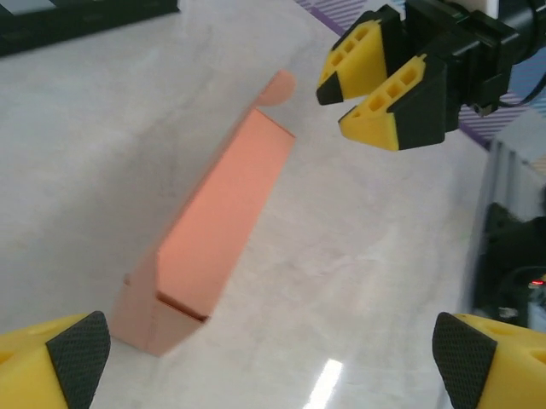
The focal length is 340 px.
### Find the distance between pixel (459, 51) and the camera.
~187 mm

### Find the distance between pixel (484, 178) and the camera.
~540 mm

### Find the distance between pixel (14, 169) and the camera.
~253 mm

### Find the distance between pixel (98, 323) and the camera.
~88 mm

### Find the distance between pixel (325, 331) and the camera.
~284 mm

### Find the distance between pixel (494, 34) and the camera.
~187 mm

